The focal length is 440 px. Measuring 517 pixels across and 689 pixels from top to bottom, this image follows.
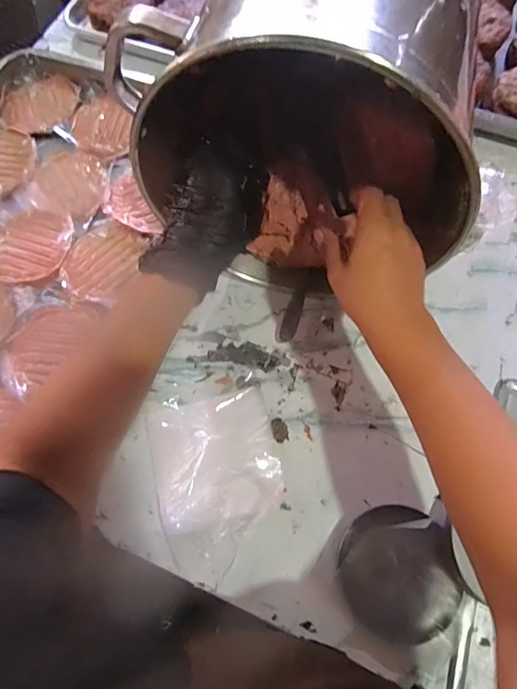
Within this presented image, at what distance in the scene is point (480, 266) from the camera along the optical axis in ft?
1.782

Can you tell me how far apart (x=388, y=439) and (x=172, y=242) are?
303mm

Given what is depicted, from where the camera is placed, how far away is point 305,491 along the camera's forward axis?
1.529 feet

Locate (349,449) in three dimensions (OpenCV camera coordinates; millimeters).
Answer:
(99, 114, 478)

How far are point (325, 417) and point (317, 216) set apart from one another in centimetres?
22.4

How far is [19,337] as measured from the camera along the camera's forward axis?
516mm

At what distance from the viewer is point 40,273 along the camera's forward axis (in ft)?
1.801

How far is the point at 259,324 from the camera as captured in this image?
0.533m

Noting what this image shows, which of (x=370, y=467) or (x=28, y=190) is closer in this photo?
(x=370, y=467)

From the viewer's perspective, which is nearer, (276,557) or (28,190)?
(276,557)

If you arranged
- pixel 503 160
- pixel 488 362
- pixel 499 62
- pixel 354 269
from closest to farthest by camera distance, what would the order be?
pixel 354 269
pixel 488 362
pixel 503 160
pixel 499 62

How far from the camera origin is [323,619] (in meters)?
0.421

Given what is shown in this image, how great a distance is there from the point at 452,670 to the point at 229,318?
41.2 centimetres

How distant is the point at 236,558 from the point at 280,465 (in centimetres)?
10.1

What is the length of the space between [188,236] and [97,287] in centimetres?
22.2

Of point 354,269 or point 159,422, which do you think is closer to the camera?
point 354,269

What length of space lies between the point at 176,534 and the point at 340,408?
21.8 cm

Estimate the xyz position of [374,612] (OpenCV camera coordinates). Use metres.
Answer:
(0.109, 0.253, 0.415)

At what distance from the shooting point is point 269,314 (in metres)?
0.536

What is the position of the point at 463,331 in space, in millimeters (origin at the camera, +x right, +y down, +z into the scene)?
(241, -15, 519)

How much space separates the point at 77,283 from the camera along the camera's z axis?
544mm

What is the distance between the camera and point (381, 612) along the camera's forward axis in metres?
0.415

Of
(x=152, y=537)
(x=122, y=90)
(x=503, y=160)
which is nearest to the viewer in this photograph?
(x=122, y=90)
